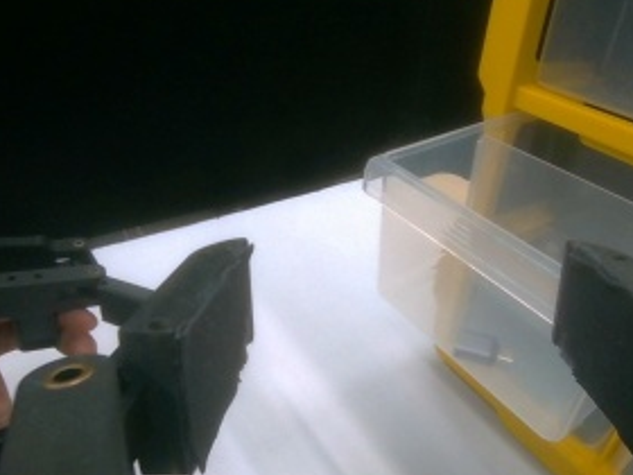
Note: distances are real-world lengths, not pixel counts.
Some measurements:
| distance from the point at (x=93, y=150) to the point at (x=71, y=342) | 38.4 inches |
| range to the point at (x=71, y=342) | 9.9 inches |
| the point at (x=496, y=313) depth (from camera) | 7.5 inches |
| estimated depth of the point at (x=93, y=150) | 44.2 inches |
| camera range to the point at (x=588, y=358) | 3.4 inches |
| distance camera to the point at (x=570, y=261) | 3.6 inches |
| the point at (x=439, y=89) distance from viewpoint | 56.9 inches |
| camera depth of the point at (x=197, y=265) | 3.5 inches |
